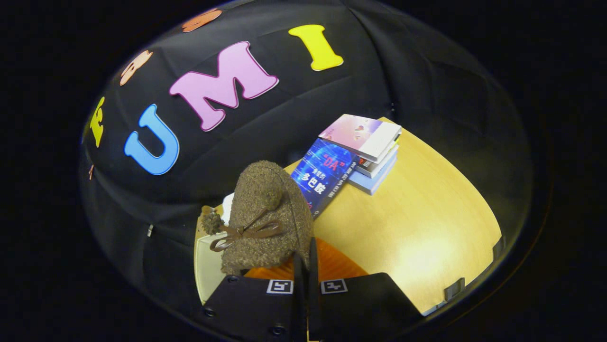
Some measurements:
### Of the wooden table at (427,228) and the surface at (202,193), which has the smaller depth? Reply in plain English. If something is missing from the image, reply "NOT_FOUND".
It looks like the wooden table at (427,228) is nearer.

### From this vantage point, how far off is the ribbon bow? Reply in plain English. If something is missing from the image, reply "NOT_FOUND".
Approximately 0.110 m.

